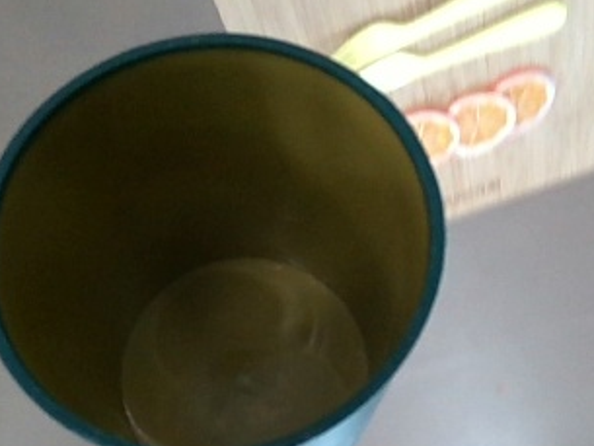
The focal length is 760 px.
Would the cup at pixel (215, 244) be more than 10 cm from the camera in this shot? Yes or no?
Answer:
Yes.
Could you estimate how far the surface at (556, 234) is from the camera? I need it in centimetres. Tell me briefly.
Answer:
Looking through the camera, the surface at (556, 234) is about 73.4 cm away.
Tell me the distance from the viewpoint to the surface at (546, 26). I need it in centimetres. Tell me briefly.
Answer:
The camera is separated from the surface at (546, 26) by 51.6 cm.
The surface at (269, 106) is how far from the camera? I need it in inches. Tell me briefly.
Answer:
The camera is separated from the surface at (269, 106) by 6.3 in.
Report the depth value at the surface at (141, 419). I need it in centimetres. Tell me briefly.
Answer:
The camera sees the surface at (141, 419) at a depth of 20.5 cm.
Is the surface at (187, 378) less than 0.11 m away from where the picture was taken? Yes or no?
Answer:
No.
